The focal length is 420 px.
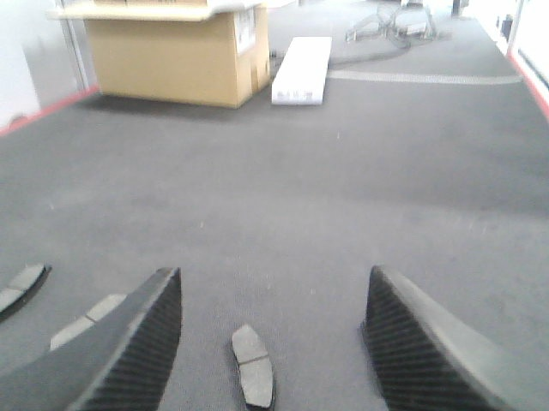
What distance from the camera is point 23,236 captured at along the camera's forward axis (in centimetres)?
66.4

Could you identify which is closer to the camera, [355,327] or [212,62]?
[355,327]

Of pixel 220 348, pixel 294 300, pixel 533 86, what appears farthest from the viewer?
pixel 533 86

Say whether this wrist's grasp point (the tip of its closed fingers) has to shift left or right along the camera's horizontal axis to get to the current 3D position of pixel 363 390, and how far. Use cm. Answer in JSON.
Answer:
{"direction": "right", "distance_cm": 8.8}

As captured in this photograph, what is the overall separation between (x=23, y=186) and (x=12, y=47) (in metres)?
0.513

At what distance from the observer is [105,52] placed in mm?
1192

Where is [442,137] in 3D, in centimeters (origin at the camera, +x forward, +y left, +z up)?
(92.7, -36.8, 11.7)

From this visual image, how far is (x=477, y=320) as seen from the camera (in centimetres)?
48.5

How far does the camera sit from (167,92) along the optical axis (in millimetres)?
1196

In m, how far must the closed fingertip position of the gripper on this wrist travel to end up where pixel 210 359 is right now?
0.375

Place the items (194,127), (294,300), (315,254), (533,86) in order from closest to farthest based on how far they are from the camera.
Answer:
(294,300)
(315,254)
(194,127)
(533,86)

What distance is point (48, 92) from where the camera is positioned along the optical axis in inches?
48.83

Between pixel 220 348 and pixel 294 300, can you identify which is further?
pixel 294 300

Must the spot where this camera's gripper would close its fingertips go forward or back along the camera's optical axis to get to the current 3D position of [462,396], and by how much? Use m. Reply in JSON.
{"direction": "back", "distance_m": 0.054}

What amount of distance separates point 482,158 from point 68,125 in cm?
96.3

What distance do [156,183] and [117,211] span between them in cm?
10.3

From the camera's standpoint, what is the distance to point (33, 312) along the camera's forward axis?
1.724 feet

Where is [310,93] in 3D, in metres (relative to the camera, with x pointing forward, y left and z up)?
(1.136, -0.101, 0.261)

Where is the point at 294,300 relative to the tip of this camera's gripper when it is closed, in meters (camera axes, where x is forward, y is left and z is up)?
(0.404, -0.027, -0.106)

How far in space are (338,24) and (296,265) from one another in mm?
1921

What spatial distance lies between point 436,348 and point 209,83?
1.120 meters

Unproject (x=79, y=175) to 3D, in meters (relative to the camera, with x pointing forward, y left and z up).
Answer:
(0.835, 0.379, 0.029)

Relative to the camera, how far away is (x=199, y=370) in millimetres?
446

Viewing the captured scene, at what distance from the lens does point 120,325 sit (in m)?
0.084

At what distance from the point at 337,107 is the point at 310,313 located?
72.3 cm

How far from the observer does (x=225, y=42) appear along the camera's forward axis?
41.68 inches
